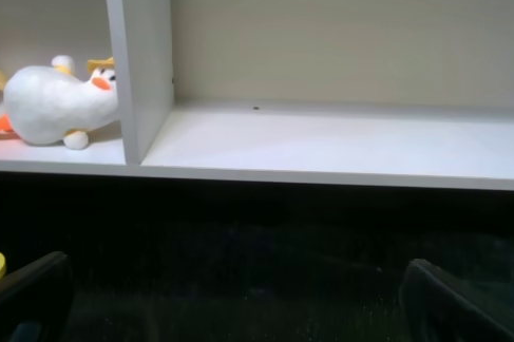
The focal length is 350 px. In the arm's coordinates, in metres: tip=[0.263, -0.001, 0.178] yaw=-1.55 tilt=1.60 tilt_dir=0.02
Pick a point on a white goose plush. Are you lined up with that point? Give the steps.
White goose plush: at (60, 106)
Going straight down, the gripper lands: below the picture
Gap right in the picture ≈ -0.170 m
Gap up in the picture ≈ 0.229 m
Picture right, in the arm's axes = (cos(yaw), sin(yaw)) = (cos(-1.55), sin(-1.55)) = (0.021, -1.000)
Picture up, in the arm's axes = (-sin(yaw), cos(yaw)) = (1.000, 0.021)
Move = gap right · picture right + gap up · picture up = -0.170 · (0.021, -1.000) + 0.229 · (1.000, 0.021) = (0.225, 0.175) m
Goal = tip + move = (0.263, -0.001) + (0.225, 0.175) = (0.488, 0.174) m
Length of the move = √(0.225² + 0.175²) = 0.285 m
Lined up (within 0.02 m)? 0.285 ≥ 0.02, so no
